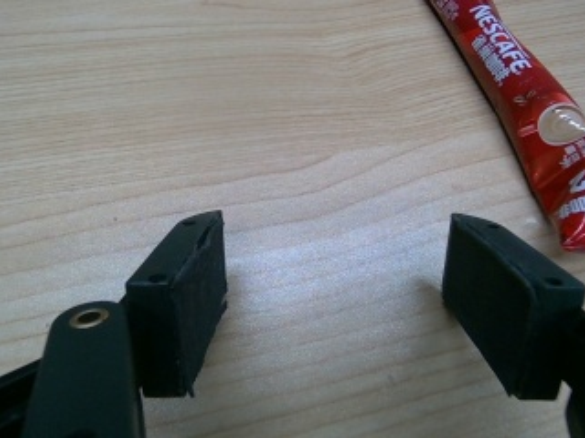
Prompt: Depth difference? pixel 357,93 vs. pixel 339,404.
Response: The additional distance from the camera to pixel 357,93, beyond pixel 339,404, is 5.2 cm.

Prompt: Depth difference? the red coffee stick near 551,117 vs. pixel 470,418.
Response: The additional distance from the camera to the red coffee stick near 551,117, beyond pixel 470,418, is 2.9 cm.

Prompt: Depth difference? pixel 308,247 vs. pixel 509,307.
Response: The additional distance from the camera to pixel 308,247, beyond pixel 509,307, is 4.7 cm.

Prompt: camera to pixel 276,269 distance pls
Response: The estimated depth of pixel 276,269 from the camera is 11.3 cm.

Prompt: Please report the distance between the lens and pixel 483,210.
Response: Pixel 483,210 appears at a camera distance of 12.3 cm.

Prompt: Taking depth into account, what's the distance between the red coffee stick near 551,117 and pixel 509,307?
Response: Taking depth into account, the red coffee stick near 551,117 and pixel 509,307 are 8.3 cm apart.

